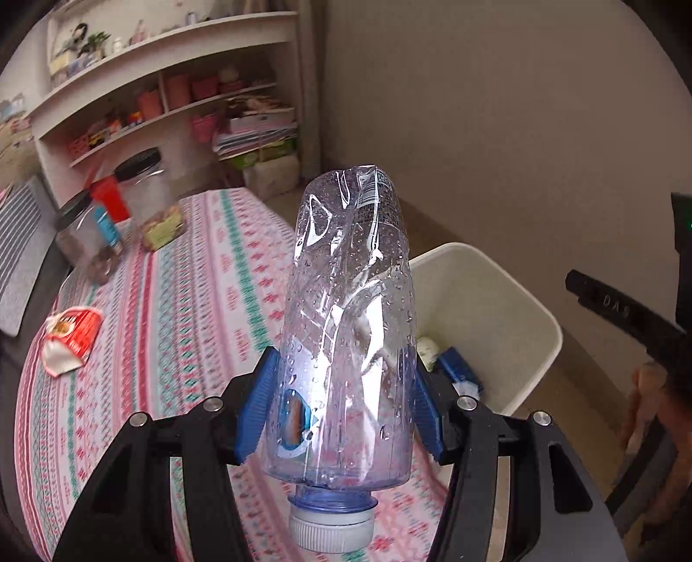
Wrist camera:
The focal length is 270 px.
cream trash bin pixel - <510, 312>
range to point <157, 379> - 0.23 m.
